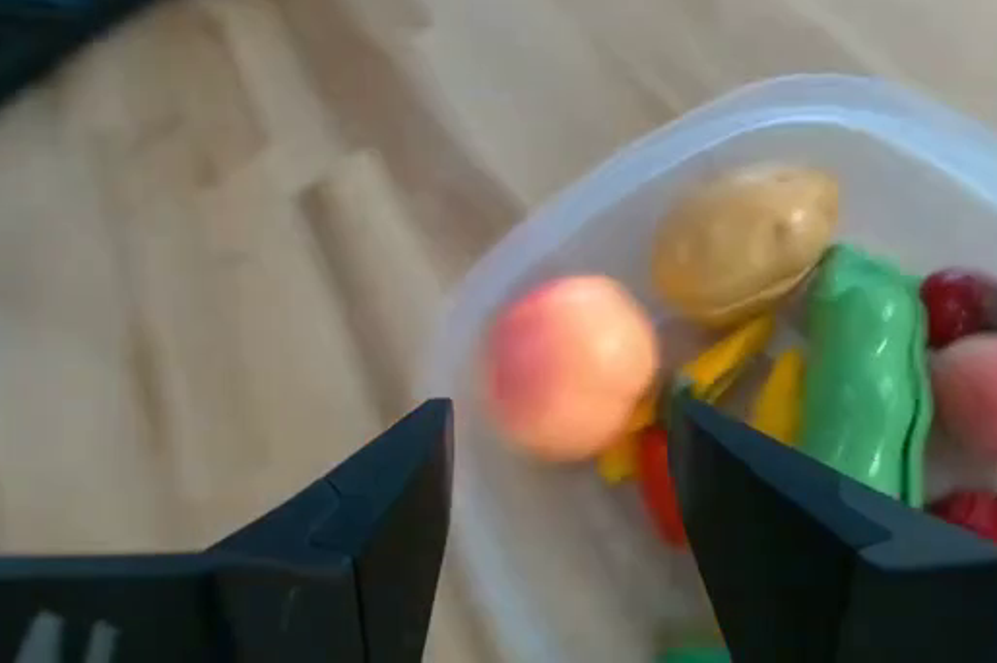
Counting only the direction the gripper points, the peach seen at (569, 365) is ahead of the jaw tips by 2.4 in.
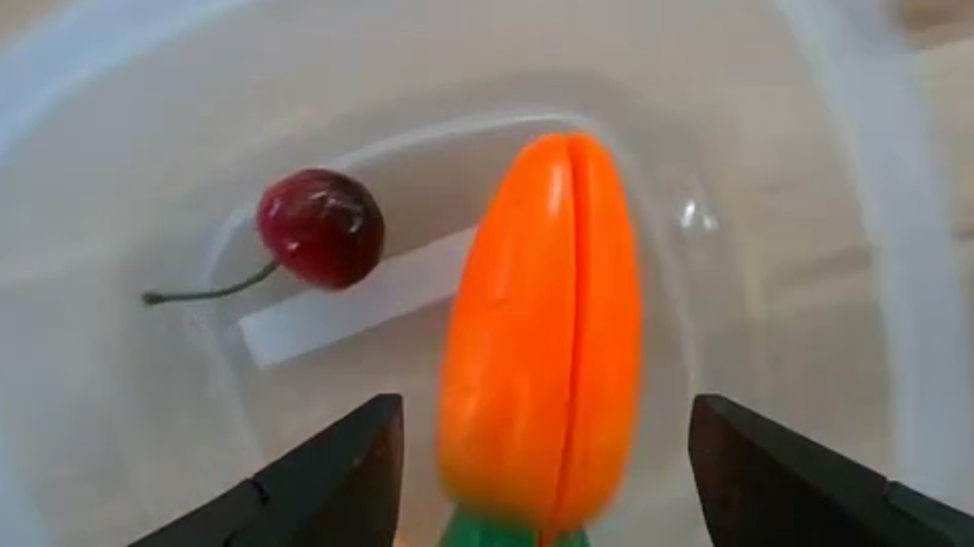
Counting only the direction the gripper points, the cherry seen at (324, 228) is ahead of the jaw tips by 1.1 in.
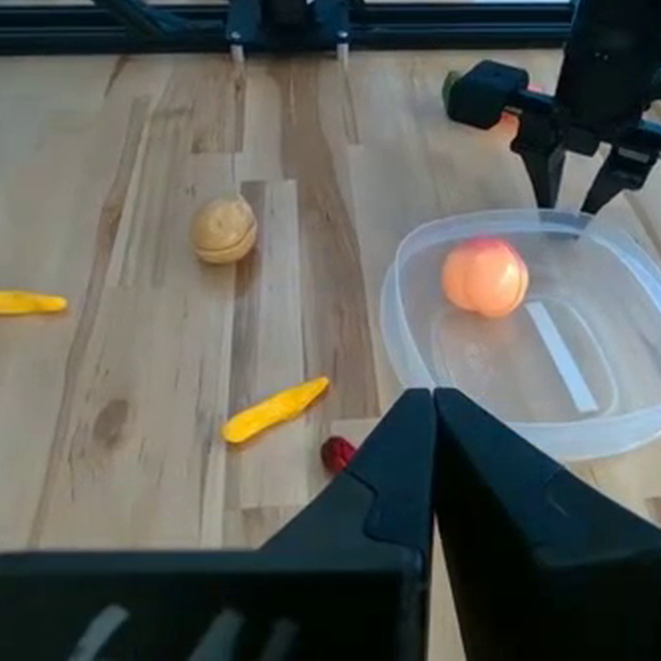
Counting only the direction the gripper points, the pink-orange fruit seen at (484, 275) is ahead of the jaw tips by 11.5 in.
